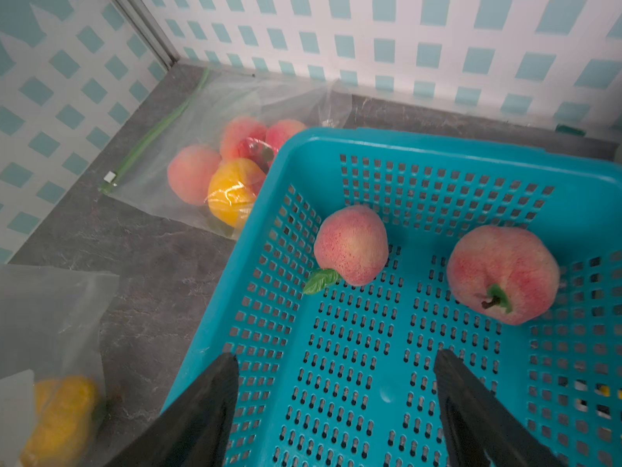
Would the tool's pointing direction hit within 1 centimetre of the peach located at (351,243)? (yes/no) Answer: No.
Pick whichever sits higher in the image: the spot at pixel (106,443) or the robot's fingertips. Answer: The robot's fingertips.
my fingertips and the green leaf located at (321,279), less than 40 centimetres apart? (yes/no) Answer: Yes.
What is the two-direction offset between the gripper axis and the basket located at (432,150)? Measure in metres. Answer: Right 0.075 metres and up 0.046 metres.
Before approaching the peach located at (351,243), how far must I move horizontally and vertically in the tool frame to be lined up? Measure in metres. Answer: Right 0.012 metres and down 0.025 metres.
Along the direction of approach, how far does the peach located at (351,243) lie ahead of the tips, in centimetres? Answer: About 13.3 centimetres.
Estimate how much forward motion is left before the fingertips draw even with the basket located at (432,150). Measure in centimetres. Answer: About 14.6 centimetres.
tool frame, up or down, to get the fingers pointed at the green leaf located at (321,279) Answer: Down.
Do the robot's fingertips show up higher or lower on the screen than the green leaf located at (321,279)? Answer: Lower.
